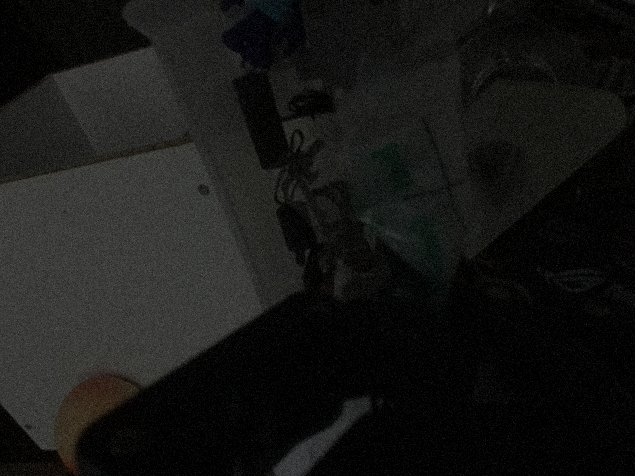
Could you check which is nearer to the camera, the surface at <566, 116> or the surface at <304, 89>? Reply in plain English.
Between the surface at <566, 116> and the surface at <304, 89>, the one that comes first in depth is the surface at <566, 116>.
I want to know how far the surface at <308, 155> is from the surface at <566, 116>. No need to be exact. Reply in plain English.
A string stretched from the surface at <308, 155> to the surface at <566, 116> would measure 3 in.
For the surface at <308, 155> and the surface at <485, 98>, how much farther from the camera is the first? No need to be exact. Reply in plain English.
The camera's distance to the surface at <308, 155> is greater than its distance to the surface at <485, 98> by 2 in.
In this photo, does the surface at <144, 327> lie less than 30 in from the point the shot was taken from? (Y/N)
Y
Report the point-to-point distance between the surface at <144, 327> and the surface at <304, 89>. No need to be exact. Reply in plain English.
The direct distance between the surface at <144, 327> and the surface at <304, 89> works out to 12 in.
